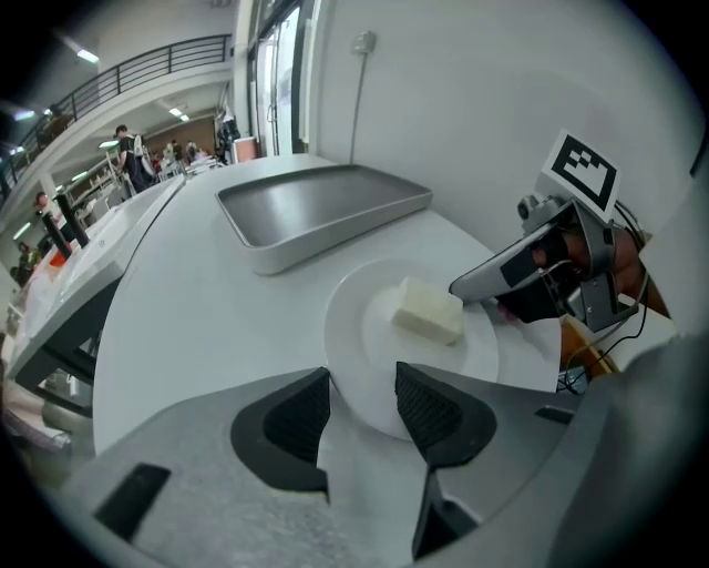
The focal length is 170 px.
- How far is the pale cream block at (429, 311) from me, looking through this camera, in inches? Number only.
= 4.5
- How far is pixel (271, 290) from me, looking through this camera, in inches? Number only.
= 5.8
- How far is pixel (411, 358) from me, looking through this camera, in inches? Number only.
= 4.4
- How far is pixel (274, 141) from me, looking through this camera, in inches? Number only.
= 63.8
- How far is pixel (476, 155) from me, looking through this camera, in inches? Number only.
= 11.8
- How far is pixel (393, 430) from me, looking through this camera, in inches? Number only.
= 3.1
